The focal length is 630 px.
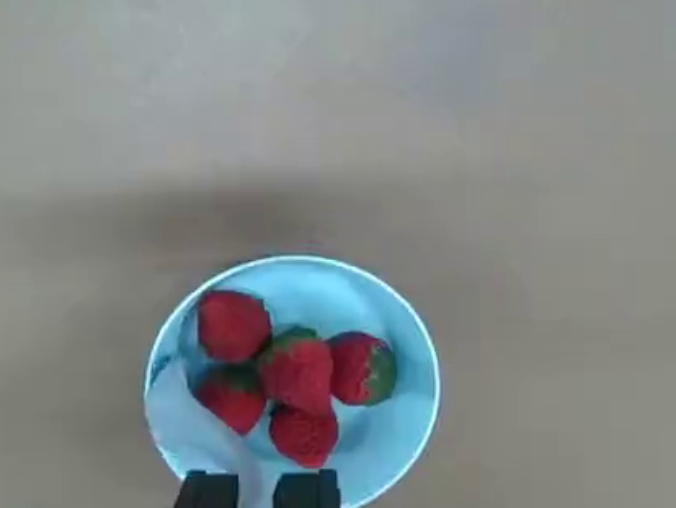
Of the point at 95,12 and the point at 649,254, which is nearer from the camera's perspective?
the point at 95,12

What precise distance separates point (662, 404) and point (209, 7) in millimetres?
294

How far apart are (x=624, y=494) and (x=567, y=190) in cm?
17.4

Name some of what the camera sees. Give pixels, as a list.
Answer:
- spoon [252, 499]

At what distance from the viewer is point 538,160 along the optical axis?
0.296 meters

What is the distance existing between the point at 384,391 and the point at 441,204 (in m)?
0.088

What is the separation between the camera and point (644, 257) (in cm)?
31.4

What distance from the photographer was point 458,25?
10.94 inches

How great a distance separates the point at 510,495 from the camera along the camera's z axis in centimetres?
33.3

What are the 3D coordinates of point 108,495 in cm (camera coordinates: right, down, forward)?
(-11.4, 12.0, 29.9)

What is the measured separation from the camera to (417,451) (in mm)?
263

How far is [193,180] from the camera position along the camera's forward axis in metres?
0.274

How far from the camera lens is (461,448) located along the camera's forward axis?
32.2cm

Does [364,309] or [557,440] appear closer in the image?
[364,309]

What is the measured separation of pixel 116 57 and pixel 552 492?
303 millimetres

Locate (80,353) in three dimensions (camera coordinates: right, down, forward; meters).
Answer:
(-0.119, 0.046, 0.282)

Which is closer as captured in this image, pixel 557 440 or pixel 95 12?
pixel 95 12

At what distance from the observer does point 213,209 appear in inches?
10.94
